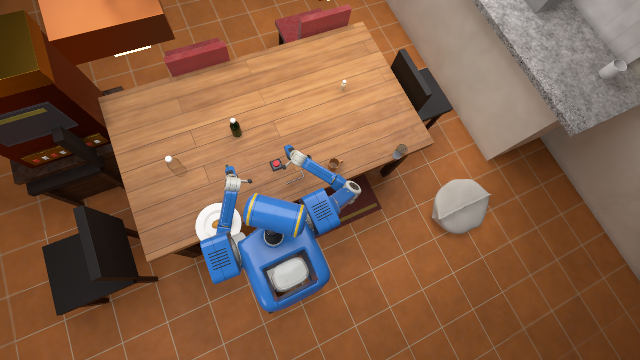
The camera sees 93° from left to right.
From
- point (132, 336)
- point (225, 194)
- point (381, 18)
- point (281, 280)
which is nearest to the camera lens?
point (281, 280)

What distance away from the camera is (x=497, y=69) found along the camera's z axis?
251.9 centimetres

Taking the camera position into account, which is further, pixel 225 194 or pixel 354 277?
pixel 354 277

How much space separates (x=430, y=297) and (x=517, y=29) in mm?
2193

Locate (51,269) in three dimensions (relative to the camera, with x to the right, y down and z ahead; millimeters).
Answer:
(-1653, 551, 1881)

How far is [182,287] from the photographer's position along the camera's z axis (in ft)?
7.760

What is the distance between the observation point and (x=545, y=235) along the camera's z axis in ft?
9.286

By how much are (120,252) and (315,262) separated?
131.7 centimetres

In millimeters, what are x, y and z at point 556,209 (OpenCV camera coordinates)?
(2265, 282, 2925)

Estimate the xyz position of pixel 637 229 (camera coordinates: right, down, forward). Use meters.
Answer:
(2.753, 0.429, 2.649)

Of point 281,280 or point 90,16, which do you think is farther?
point 281,280

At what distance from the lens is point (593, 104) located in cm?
214.3

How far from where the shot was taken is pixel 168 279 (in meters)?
2.372

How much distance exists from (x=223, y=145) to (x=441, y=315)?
85.39 inches

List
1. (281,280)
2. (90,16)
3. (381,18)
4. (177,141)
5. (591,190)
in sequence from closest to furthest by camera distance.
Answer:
(90,16) → (281,280) → (177,141) → (591,190) → (381,18)

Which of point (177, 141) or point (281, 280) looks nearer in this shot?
point (281, 280)

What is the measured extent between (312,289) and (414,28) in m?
3.067

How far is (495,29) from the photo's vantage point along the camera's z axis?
2.306m

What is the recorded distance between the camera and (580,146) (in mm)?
2825

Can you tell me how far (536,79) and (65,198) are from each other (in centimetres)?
351.7

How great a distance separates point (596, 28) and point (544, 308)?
2.295 meters

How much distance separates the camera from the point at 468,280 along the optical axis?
2.624m

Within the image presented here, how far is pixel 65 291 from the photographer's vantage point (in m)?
1.853
